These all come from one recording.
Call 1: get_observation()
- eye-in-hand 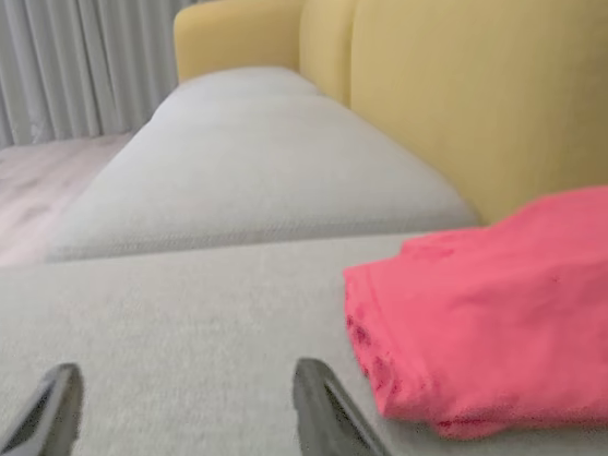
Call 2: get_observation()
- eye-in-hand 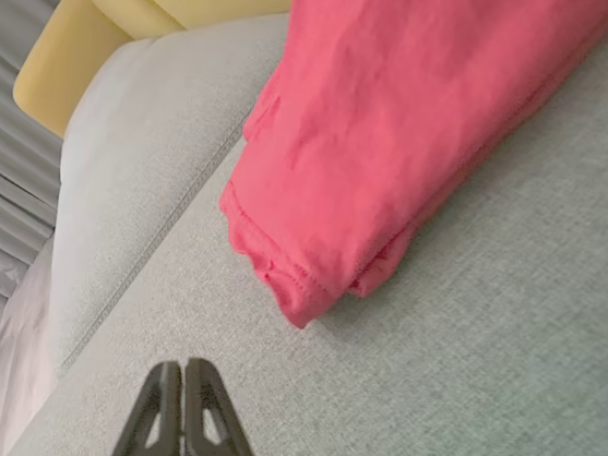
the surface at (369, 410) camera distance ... 7.0 in
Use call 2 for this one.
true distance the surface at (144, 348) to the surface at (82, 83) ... 104.0 in
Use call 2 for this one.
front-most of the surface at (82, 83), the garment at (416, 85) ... the garment at (416, 85)
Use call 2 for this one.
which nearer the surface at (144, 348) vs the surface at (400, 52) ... the surface at (400, 52)
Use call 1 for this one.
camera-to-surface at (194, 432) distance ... 9.2 in
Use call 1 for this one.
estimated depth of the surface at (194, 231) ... 25.4 in
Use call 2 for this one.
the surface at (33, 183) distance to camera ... 135.9 in
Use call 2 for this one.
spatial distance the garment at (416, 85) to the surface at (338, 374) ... 4.3 in
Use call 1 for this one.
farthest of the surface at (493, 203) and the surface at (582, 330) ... the surface at (493, 203)
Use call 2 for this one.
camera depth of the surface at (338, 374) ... 7.6 in
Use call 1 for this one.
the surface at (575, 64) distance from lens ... 24.0 in
